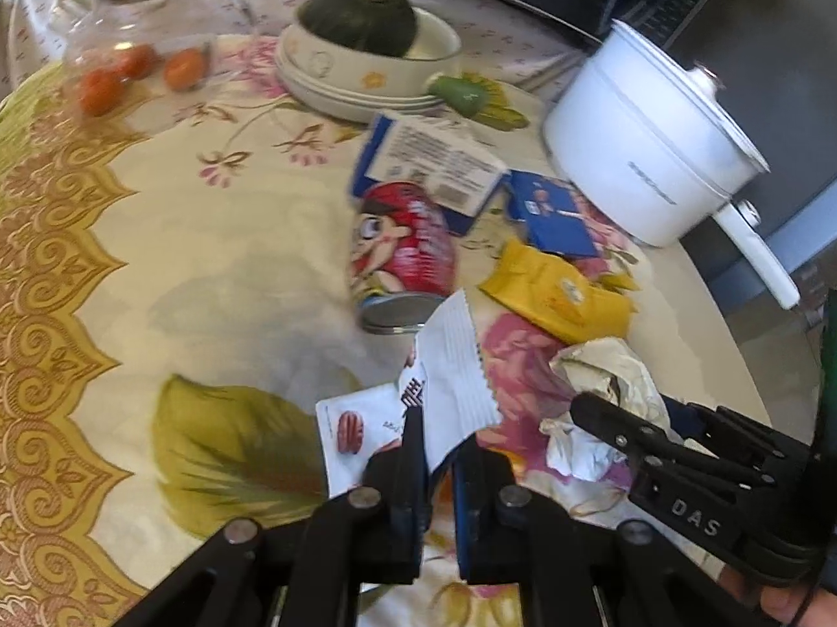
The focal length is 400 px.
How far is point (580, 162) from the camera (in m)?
0.359
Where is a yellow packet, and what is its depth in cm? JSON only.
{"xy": [532, 283], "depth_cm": 27.0}
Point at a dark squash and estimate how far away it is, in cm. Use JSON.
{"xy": [356, 13], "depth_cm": 22.7}
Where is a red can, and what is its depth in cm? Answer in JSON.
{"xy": [403, 250], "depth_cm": 19.9}
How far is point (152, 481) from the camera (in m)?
0.136
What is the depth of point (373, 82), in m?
0.256
